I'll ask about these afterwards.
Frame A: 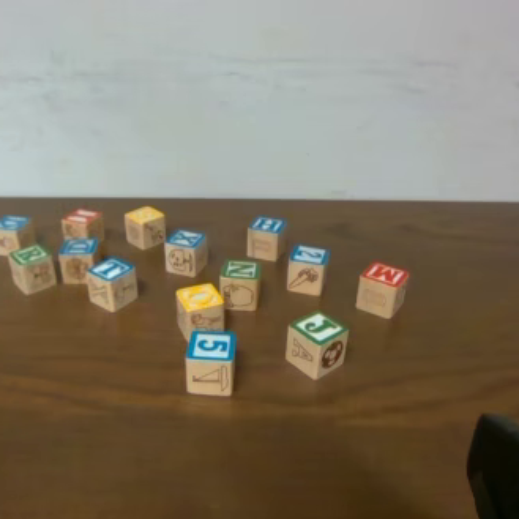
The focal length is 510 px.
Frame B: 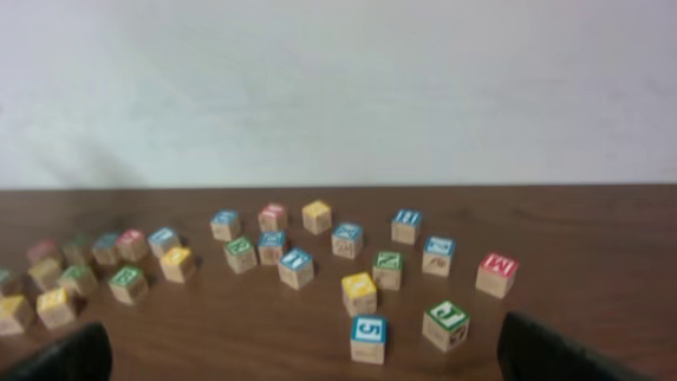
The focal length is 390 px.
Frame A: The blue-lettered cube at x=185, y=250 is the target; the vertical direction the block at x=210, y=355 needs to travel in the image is up.
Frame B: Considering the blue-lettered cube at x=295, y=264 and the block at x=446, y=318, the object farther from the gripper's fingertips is the blue-lettered cube.
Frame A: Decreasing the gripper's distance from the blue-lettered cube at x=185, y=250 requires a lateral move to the left.
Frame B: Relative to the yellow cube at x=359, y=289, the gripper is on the left.
